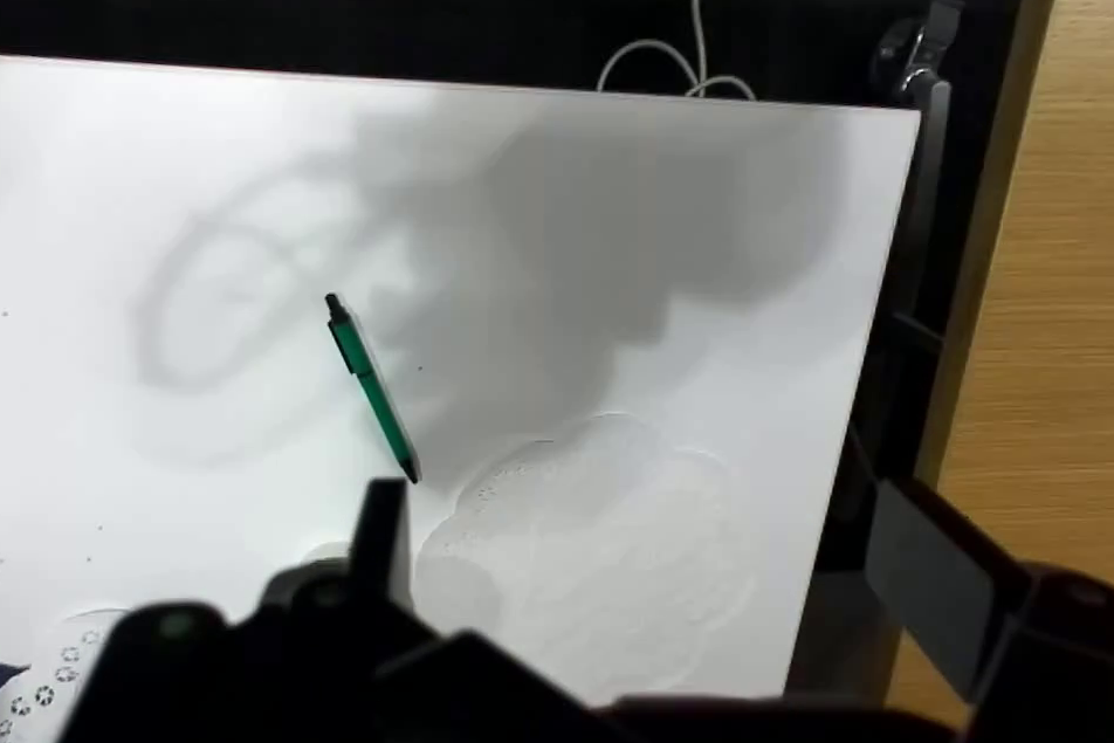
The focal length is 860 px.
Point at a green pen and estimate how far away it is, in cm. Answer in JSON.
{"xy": [371, 387], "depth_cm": 54.8}
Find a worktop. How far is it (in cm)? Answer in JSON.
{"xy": [70, 456], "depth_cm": 55.0}
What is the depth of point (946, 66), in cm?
127.8
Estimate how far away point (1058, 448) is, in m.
0.652
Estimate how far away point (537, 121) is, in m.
0.497
